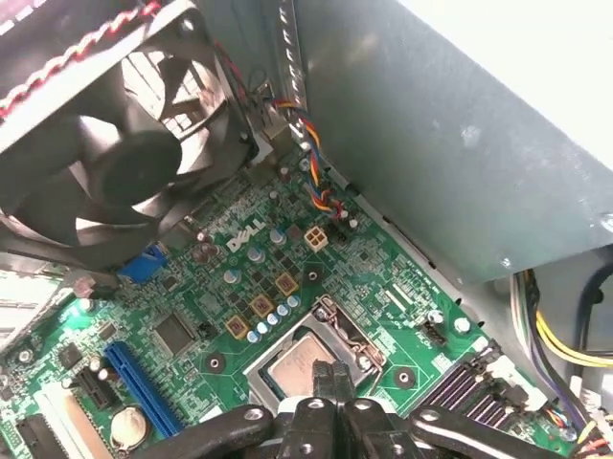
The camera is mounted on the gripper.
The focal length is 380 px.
- As seen in the photo, which lies farther from the camera: the surface at column 359, row 402 or the surface at column 55, row 74?
- In terms of distance to the camera, between the surface at column 359, row 402 and the surface at column 55, row 74 the larger belongs to the surface at column 359, row 402.
- farther from camera: the fan near column 115, row 143 than the surface at column 250, row 119?
- no
- Could you figure out which of the surface at column 66, row 125 and the surface at column 129, row 426 is farther away?
- Of the surface at column 66, row 125 and the surface at column 129, row 426, the one farther from the camera is the surface at column 129, row 426.
- Estimate how far from the lens the surface at column 513, row 132 is. Give it in millimeters.
- From the look of it, the surface at column 513, row 132 is 97 mm from the camera.
- How far is the surface at column 146, row 404 from me, looking through this camera? Give it in millimeters.
- Relative to the camera, the surface at column 146, row 404 sits at a depth of 204 mm.
- Between the surface at column 513, row 132 and the fan near column 115, row 143, how far is it? Give it in millimeters.
- The actual distance between the fan near column 115, row 143 and the surface at column 513, row 132 is close to 119 mm.
